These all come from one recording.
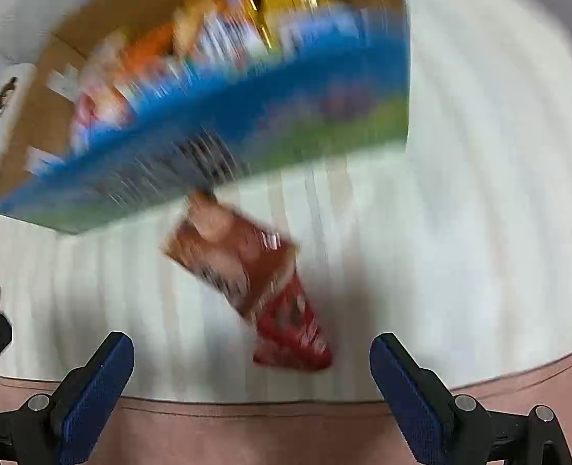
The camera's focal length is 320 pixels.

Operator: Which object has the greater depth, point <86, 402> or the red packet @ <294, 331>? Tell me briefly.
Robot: Farther: the red packet @ <294, 331>
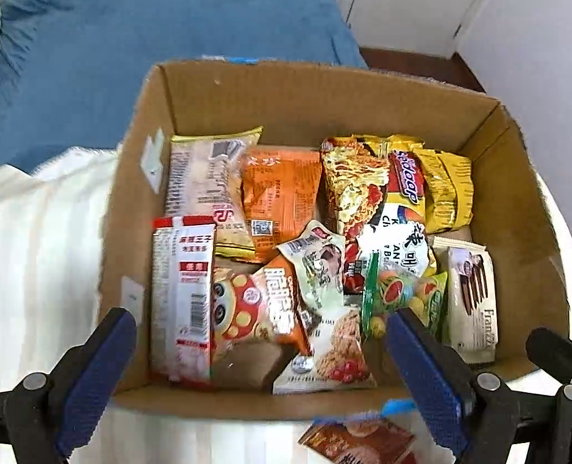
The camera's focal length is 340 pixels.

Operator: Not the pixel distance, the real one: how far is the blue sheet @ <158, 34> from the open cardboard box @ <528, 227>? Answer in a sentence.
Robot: My estimate is 1013 mm.
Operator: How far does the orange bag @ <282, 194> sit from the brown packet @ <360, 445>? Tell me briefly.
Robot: Close to 217 mm.
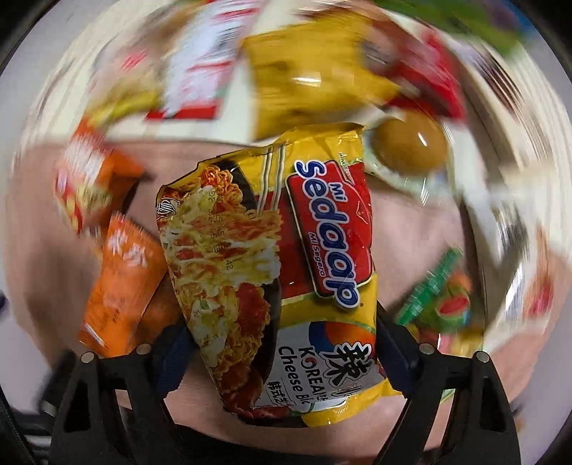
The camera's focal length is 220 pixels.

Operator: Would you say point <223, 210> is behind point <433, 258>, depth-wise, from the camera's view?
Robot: no
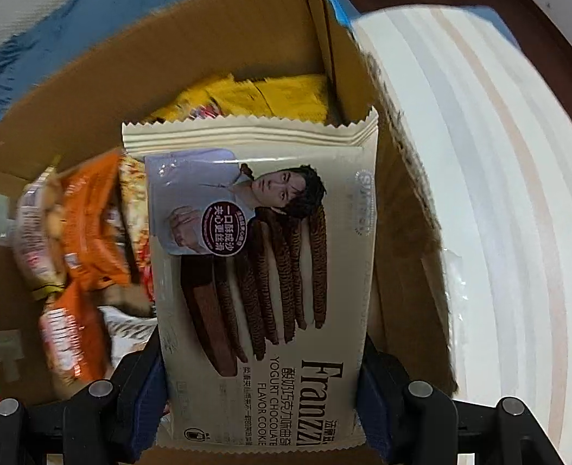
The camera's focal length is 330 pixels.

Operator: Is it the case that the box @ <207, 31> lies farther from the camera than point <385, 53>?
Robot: no
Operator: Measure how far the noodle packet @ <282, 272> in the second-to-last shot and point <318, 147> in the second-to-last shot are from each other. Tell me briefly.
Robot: Roughly 51 mm.
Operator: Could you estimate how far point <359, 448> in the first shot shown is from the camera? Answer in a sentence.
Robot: It's roughly 176 mm from the lens.
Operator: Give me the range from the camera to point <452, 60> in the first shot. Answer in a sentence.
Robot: It's about 200 mm away.
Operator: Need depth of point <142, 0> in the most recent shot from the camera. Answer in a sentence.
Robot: I'd estimate 760 mm.
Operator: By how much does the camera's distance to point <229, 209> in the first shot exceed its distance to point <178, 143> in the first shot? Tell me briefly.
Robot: Just about 48 mm.
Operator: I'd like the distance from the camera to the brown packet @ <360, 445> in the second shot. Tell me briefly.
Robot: Estimated at 232 mm.
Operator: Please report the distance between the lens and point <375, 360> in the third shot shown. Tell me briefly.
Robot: About 75 mm.
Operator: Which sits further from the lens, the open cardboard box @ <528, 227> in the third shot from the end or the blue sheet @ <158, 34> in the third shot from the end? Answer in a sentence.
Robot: The blue sheet is farther.
